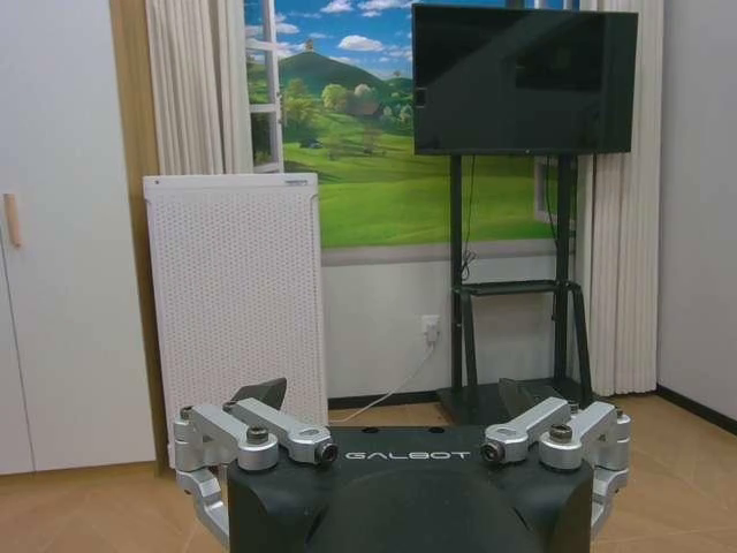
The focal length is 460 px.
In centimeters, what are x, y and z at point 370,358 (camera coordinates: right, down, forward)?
(0.6, 36.5, 217.6)

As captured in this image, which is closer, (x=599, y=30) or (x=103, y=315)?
(x=103, y=315)

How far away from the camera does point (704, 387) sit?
6.419 ft

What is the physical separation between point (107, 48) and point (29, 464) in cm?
141.2

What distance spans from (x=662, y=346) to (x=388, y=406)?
135.4 cm

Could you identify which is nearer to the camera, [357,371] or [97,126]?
[97,126]

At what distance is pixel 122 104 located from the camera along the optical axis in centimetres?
146.0

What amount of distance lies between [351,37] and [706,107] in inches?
59.74

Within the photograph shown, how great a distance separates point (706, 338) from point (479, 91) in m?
1.43

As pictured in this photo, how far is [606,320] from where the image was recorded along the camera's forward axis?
212.7cm

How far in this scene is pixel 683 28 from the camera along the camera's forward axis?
193.6 cm

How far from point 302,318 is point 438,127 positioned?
93.0 cm

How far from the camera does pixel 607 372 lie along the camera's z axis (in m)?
2.16

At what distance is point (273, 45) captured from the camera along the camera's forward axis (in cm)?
193.9

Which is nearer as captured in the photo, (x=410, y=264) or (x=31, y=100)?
(x=31, y=100)

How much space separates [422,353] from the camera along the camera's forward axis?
220.2 centimetres

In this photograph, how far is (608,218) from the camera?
206.7cm

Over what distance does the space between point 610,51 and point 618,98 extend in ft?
0.63

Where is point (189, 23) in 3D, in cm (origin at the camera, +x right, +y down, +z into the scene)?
(-69.8, -100.9, 175.0)

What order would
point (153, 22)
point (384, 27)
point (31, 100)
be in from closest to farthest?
point (31, 100)
point (153, 22)
point (384, 27)

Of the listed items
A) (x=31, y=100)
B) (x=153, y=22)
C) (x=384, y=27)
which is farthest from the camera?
(x=384, y=27)

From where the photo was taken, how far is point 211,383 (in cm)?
156.2

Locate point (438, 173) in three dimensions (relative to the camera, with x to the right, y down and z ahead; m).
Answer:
(0.320, -0.505, 2.095)
